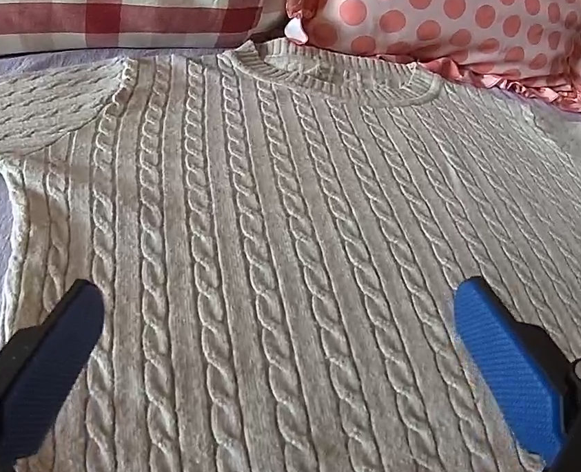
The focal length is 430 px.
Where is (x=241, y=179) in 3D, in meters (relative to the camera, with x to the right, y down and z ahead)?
(-0.030, -0.034, 0.256)

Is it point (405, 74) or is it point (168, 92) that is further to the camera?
point (405, 74)

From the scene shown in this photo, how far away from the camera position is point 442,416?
0.170m

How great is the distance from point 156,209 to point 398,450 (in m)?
0.171

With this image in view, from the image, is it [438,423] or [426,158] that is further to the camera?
[426,158]

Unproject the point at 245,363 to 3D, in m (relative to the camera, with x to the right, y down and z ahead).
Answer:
(-0.019, 0.055, 0.176)

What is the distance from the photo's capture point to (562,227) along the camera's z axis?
0.278 meters

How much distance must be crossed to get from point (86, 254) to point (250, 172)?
11.4cm

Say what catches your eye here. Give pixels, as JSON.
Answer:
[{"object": "cream cable-knit sweater", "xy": [283, 213]}]

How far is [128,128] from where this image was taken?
0.272m

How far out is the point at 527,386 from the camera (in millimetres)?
73

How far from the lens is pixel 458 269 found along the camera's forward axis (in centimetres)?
23.3

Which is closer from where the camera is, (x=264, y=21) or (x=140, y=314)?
(x=140, y=314)

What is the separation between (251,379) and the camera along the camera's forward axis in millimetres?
171

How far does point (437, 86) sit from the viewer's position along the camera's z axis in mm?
404

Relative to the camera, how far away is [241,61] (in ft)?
1.204

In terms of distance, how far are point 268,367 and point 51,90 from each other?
0.902 ft

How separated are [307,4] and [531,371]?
0.401 m
